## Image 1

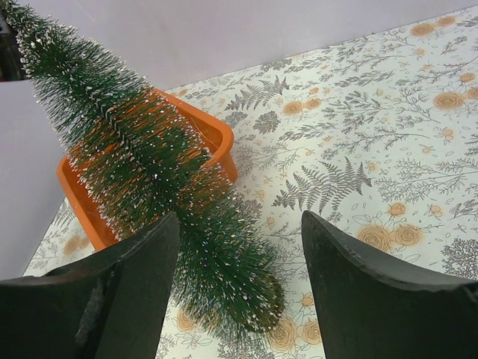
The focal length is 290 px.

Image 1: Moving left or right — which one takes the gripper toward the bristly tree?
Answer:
Left
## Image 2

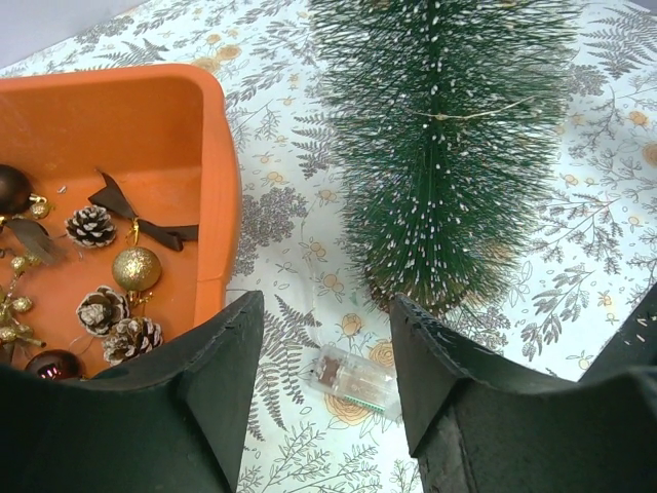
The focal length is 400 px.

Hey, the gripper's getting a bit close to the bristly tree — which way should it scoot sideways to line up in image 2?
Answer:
Right
